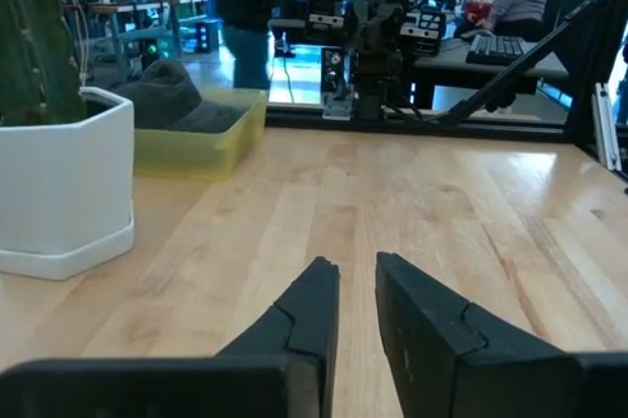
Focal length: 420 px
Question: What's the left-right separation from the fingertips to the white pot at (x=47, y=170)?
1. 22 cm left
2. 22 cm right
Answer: 1

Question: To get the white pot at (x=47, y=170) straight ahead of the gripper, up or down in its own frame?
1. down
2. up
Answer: 1

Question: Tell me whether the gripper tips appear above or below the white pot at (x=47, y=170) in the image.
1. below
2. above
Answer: 1

